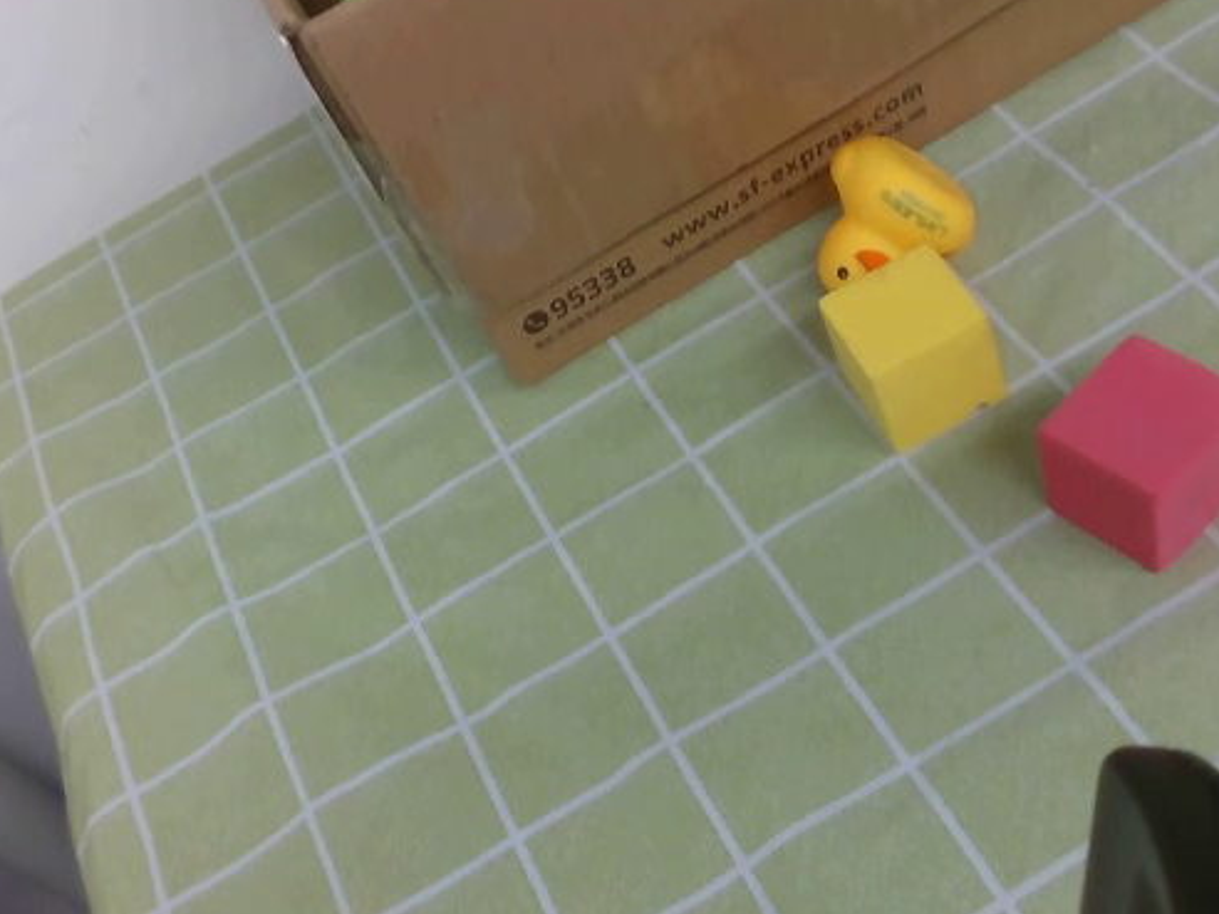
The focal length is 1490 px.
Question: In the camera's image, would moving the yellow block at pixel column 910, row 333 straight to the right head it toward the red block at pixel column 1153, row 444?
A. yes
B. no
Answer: A

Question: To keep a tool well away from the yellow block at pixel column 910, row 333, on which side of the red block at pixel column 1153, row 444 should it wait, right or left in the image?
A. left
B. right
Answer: B

